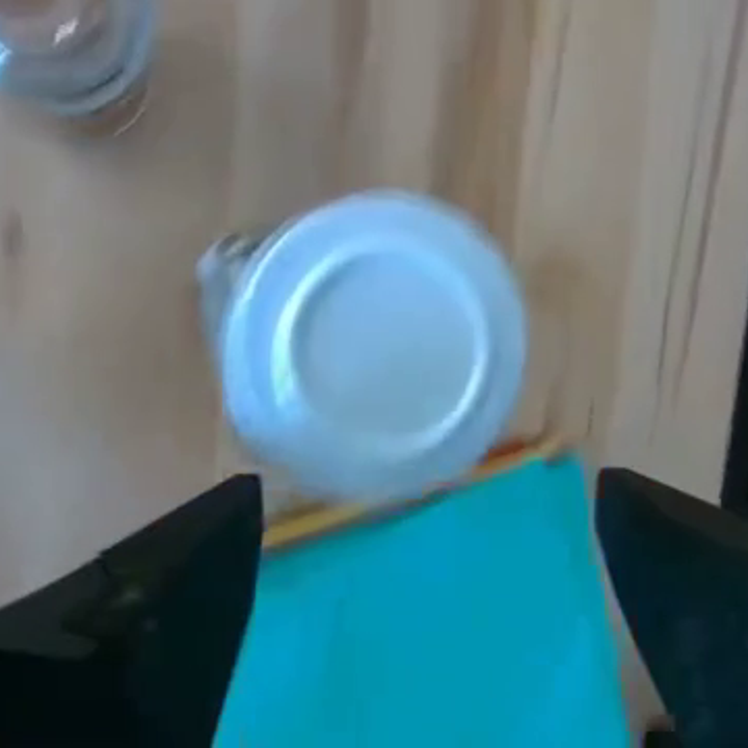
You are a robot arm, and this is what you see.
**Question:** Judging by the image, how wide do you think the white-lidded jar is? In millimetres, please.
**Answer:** For the white-lidded jar, the width is 45 mm.

